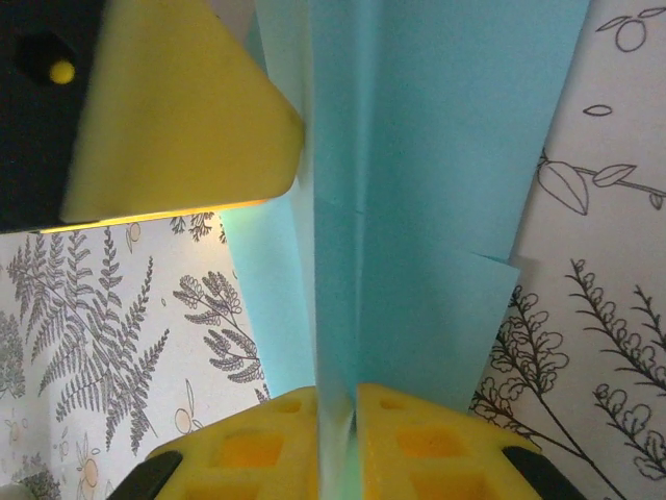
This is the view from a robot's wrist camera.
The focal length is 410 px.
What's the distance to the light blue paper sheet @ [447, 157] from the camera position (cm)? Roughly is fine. 9
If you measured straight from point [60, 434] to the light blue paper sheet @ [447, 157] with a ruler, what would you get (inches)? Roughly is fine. 8
